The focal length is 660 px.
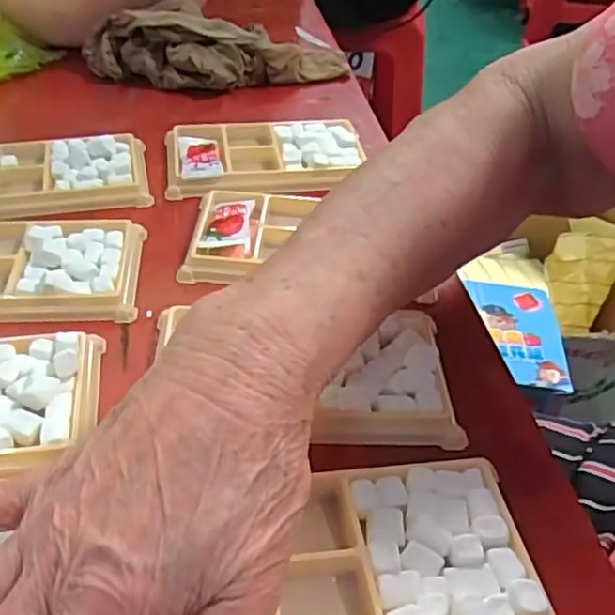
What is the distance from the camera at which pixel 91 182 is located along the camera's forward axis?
1.332 feet

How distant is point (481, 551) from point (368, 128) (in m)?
0.347

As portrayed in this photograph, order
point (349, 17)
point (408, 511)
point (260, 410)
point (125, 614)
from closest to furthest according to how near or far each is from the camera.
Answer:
point (125, 614), point (260, 410), point (408, 511), point (349, 17)

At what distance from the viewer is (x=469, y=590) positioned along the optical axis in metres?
0.230

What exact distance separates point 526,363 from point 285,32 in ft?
1.393

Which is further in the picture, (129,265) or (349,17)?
(349,17)

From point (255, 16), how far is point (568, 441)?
0.500 m

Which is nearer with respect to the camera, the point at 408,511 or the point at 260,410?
the point at 260,410

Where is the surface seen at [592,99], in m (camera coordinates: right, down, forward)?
(0.109, -0.080, 0.270)

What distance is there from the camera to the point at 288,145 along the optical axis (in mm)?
454

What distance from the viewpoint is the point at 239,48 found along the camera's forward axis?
0.530m

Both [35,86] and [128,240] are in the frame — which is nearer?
[128,240]

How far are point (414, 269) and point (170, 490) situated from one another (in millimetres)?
126

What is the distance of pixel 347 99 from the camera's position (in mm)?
547

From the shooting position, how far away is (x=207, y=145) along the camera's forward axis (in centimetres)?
45.3

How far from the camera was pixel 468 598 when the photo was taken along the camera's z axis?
0.226 meters

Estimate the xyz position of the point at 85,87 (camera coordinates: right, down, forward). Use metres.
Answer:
(-0.183, -0.181, 0.536)

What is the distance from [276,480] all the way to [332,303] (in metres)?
0.063

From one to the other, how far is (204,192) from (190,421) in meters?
0.253

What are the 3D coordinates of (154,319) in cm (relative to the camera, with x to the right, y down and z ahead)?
(-7.9, 0.6, 33.7)

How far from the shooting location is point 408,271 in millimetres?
255

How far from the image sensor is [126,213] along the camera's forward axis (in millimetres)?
409

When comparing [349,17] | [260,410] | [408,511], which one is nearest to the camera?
[260,410]
